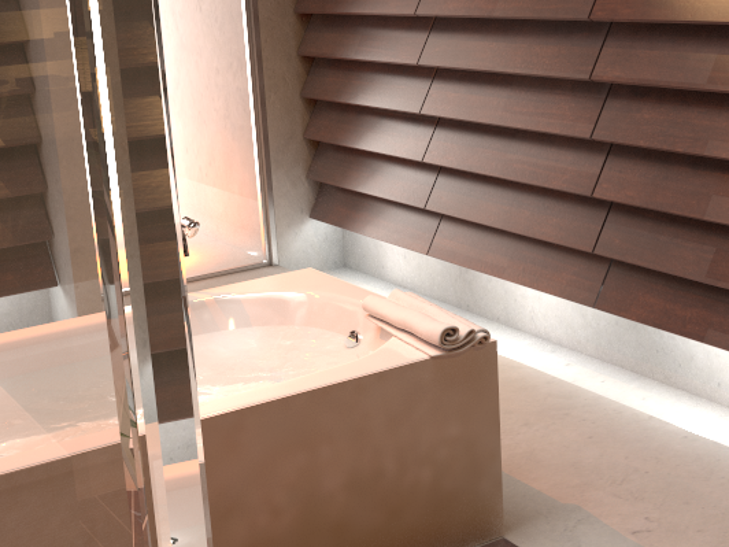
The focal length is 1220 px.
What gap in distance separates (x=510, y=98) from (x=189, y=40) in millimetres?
1633

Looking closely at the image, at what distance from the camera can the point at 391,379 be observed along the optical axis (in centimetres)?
270

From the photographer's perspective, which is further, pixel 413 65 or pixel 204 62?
pixel 204 62

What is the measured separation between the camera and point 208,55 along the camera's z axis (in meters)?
5.29

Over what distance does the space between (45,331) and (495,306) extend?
4540 mm

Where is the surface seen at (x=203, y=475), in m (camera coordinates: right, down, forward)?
(-0.05, 0.06, 0.36)

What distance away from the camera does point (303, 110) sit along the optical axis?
555 centimetres

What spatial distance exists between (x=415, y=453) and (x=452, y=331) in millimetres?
290

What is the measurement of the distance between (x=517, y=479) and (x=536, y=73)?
1461 mm

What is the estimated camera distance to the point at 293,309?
3.33 meters

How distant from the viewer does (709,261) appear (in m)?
3.59

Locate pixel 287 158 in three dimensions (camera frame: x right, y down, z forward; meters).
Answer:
(-0.35, -0.53, 5.55)

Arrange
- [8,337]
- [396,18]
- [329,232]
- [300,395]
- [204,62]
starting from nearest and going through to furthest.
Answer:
[8,337]
[300,395]
[396,18]
[204,62]
[329,232]

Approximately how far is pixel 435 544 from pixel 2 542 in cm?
260

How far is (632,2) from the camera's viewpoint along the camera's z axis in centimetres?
365

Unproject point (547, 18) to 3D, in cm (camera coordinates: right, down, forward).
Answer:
(60, -84, 397)

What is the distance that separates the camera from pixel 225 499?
2.53 metres

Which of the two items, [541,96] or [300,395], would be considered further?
[541,96]

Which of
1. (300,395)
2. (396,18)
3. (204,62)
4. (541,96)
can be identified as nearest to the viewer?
(300,395)

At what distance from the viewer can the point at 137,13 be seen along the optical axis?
1.05 ft

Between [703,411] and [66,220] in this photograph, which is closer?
[66,220]

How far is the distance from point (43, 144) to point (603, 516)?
9.42ft

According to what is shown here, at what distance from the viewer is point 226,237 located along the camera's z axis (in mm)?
5505
